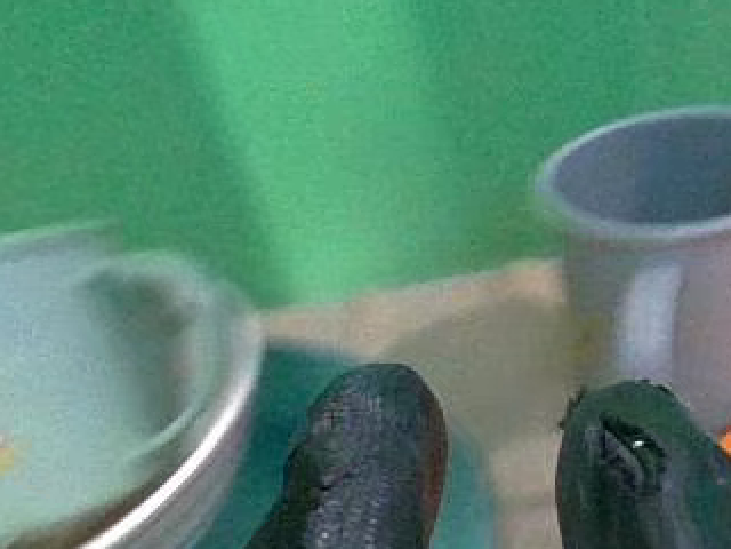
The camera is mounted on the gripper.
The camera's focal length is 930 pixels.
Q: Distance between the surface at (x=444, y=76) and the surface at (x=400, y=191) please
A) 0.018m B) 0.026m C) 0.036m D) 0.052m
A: D
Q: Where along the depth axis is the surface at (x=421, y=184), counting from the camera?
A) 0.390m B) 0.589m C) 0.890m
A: A
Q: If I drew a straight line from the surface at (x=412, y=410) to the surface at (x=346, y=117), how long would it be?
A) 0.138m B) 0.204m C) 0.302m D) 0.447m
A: C
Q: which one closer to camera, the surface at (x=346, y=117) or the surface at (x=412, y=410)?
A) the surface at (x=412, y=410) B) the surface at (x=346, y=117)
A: A
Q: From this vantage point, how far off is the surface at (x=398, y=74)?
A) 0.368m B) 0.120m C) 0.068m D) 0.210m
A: A
